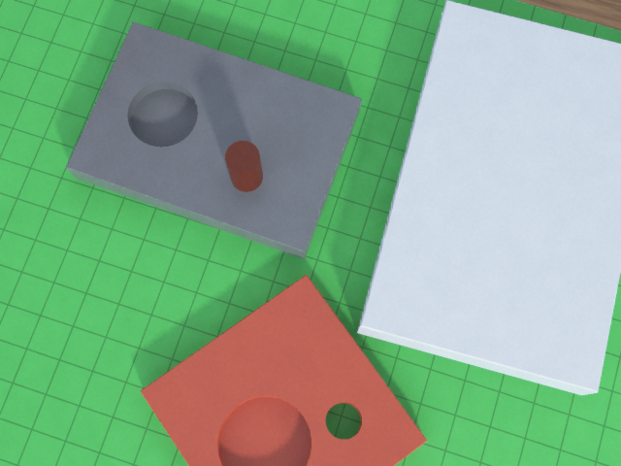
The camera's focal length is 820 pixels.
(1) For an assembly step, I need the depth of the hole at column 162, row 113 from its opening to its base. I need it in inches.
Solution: Roughly 0.4 inches
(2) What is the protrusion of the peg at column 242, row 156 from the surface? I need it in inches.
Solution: Roughly 1.3 inches
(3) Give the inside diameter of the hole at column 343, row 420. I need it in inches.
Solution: Roughly 0.8 inches
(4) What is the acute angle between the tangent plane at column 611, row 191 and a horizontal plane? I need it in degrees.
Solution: Roughly 0°
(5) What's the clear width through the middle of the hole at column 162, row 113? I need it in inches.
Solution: Roughly 1.6 inches
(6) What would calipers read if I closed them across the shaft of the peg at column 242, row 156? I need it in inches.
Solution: Roughly 0.7 inches
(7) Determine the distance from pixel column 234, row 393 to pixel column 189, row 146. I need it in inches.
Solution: Roughly 5.6 inches
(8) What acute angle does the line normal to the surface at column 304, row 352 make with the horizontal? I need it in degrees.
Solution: Roughly 90°
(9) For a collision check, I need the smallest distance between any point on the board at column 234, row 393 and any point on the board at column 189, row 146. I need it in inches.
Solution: Roughly 0.4 inches
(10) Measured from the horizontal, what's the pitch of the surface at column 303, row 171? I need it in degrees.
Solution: Roughly 0°
